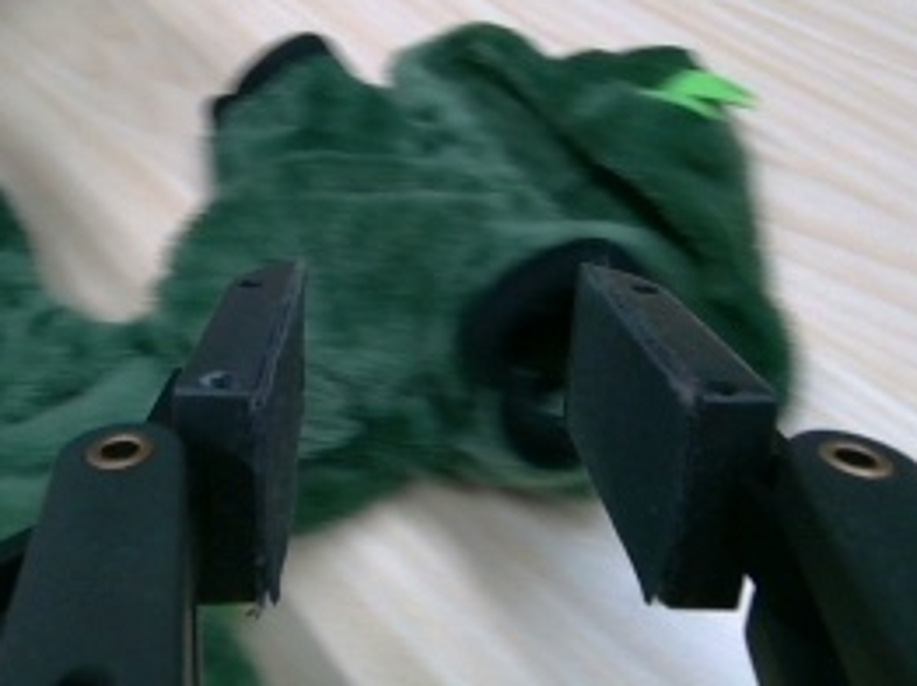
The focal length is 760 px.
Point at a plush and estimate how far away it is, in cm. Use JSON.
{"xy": [505, 169], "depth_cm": 21.1}
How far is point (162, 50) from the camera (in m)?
0.295
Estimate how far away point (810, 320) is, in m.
0.209
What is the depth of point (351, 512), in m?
0.190
